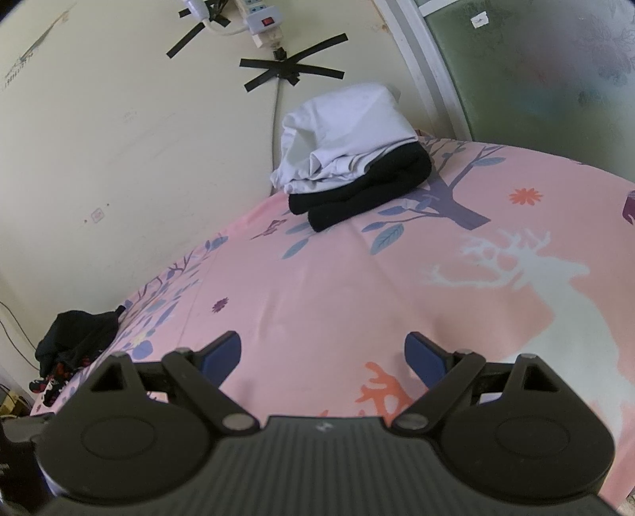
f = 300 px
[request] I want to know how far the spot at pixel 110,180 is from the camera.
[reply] Approx. 0.490 meters.
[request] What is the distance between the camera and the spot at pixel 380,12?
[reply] Approx. 0.461 meters.
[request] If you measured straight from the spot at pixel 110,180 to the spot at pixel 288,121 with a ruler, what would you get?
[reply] Approx. 0.407 meters.
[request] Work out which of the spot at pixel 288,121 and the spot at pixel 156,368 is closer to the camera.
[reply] The spot at pixel 156,368.
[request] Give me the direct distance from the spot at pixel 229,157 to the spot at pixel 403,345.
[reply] Approx. 0.513 meters.
